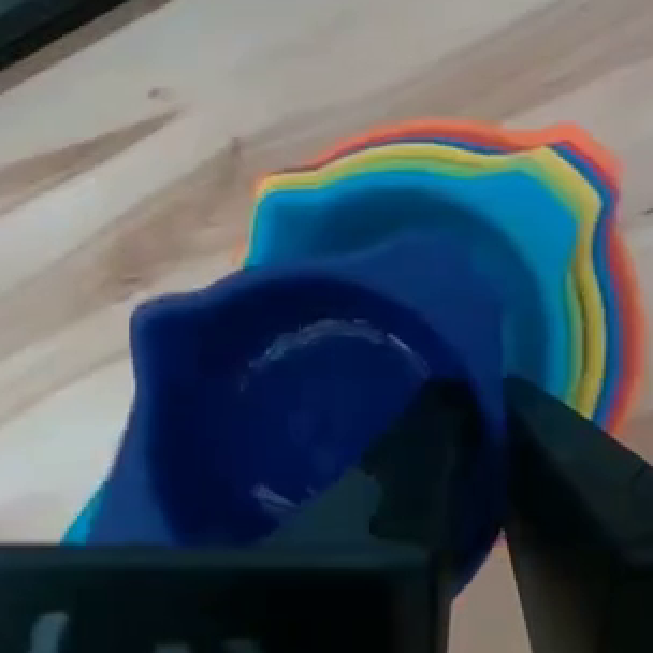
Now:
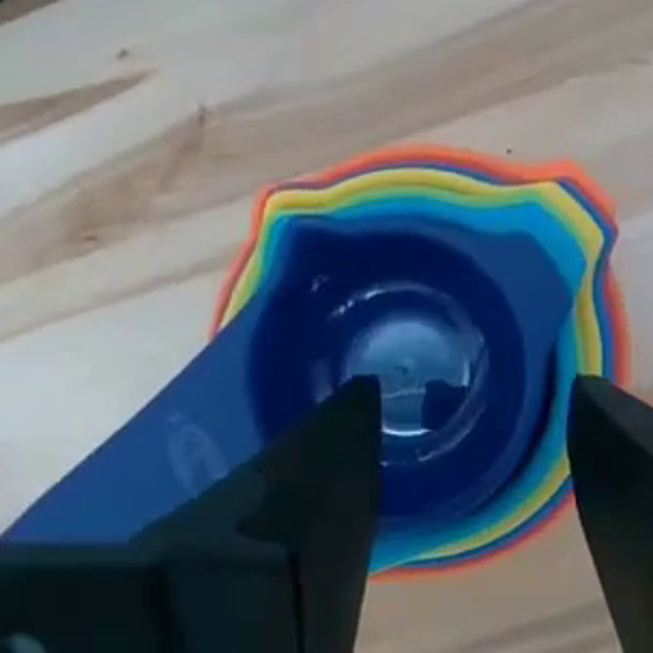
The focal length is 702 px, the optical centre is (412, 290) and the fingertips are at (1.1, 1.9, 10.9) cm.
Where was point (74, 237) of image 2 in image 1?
[117, 280]
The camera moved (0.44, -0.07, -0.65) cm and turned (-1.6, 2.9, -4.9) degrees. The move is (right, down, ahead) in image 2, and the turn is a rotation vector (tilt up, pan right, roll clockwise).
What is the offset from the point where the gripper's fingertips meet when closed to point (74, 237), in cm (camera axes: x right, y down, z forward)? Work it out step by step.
Same point in image 1: (117, 280)
Lens distortion: small
Corrected for the turn = (117, 280) rotated by (1.6, -2.9, 4.9) degrees = (77, 233)
Disparity in y = 233 - 237 = -4 px, too small to triangulate
Depth ≈ 22.3 cm
Right of the camera = (x - centre x) * depth / focal length = (74 - 412) * 22.3 / 702 = -10.7 cm
Down from the camera = (y - centre y) * depth / focal length = (237 - 290) * 22.3 / 702 = -1.7 cm
From the fingertips = (right, down, depth) - fingertips = (-10.7, -1.7, 22.3) - (1.1, 1.9, 10.9) = (-11.8, -3.6, 11.4) cm
If I closed now, would that point be between the fingertips? no
